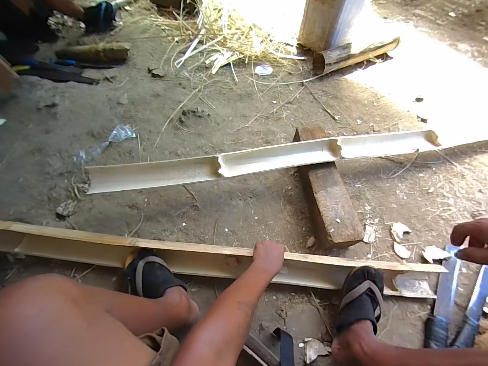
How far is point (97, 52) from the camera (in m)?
1.098
